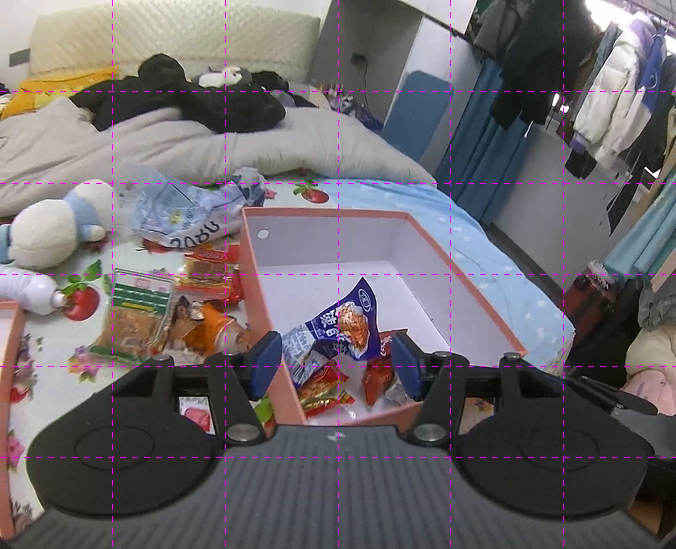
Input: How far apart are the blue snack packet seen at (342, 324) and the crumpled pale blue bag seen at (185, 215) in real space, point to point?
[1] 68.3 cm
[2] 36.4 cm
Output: [2] 36.4 cm
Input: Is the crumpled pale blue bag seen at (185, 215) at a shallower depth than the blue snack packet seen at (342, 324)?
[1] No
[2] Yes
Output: [1] No
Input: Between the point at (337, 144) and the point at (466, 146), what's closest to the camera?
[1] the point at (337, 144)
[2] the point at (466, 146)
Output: [1] the point at (337, 144)
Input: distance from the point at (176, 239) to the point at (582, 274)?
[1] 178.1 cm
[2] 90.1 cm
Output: [1] 178.1 cm
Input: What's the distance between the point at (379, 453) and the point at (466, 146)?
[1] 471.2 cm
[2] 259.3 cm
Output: [2] 259.3 cm
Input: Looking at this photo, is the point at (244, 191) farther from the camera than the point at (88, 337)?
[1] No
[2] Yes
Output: [2] Yes
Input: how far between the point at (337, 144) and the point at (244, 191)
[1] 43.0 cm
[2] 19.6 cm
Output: [1] 43.0 cm
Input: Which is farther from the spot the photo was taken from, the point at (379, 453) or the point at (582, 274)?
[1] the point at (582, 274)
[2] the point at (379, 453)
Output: [1] the point at (582, 274)
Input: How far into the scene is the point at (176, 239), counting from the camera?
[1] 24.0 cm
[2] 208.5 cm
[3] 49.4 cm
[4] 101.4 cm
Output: [3] 49.4 cm
